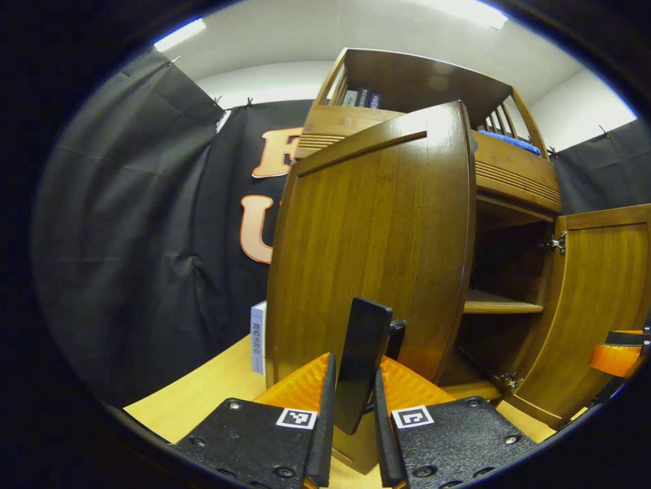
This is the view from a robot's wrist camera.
camera depth of the dark door handle at (362, 363) ... 11.1cm
depth of the point at (252, 210) ... 92.6cm
viewer distance to the point at (497, 368) ... 35.9cm
depth to the point at (381, 221) ... 17.9cm
the point at (307, 113) camera range ... 92.5cm
the point at (518, 193) range from camera ... 22.0cm
the point at (367, 372) depth from viewpoint ... 10.6cm
